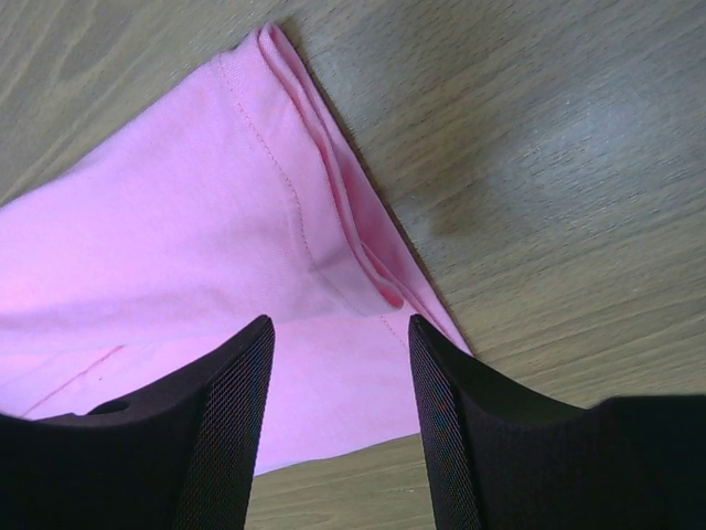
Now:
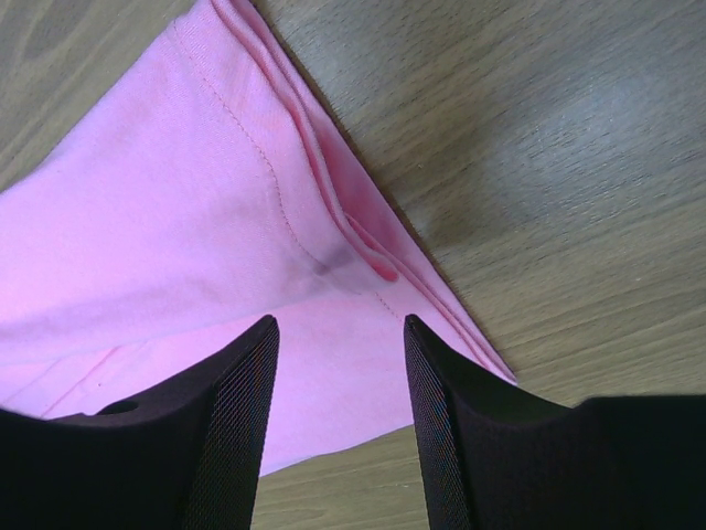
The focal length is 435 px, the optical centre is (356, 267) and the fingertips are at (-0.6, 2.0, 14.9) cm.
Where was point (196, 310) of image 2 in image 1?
[208, 318]
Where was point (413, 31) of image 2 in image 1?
[423, 58]
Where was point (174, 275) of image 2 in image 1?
[189, 283]
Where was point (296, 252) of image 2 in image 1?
[311, 274]
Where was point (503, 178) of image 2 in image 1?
[506, 194]
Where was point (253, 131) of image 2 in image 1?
[282, 161]
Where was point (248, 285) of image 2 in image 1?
[262, 299]
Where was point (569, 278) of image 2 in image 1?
[569, 289]
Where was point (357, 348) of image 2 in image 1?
[358, 363]
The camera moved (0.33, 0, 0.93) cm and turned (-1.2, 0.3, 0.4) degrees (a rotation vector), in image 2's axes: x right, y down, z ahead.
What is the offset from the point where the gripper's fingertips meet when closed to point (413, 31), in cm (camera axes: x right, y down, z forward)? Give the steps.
Match in image 1: (423, 58)
Lens distortion: small
Corrected for the turn = (423, 58) rotated by (1.2, -0.3, -0.4) degrees = (420, 46)
Disparity in y = 46 - 31 = 15 px
Pixels from centre = 46 - 267 = -221 px
Depth = (focal length * move down - pixels from centre * move ahead) / disparity = (435 * 0 - (-221) * 0.93) / 15 = (0 - (-205.53)) / 15 = 205.53 / 15 = 13.7 cm
Right of the camera = (x - centre x) * depth / focal length = (413 - 356) * 13.7 / 435 = 1.8 cm
Down from the camera = (y - centre y) * depth / focal length = (31 - 267) * 13.7 / 435 = -7.4 cm
Offset = (right, down, depth) - fingertips = (1.8, -7.4, 13.7) - (-0.6, 2.0, 14.9) = (2.4, -9.4, -1.2) cm
Between the fingers? no
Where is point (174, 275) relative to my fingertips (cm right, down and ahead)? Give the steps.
Match in image 1: (189, 283)
Lens distortion: small, but the parallax is too slight for a reliable depth
Estimated depth ≈ 20.3 cm
Right of the camera = (x - centre x) * depth / focal length = (174 - 356) * 20.3 / 435 = -8.5 cm
Down from the camera = (y - centre y) * depth / focal length = (275 - 267) * 20.3 / 435 = 0.4 cm
Offset = (right, down, depth) - fingertips = (-8.5, 0.4, 20.3) - (-0.6, 2.0, 14.9) = (-7.9, -1.6, 5.4) cm
Between the fingers? no
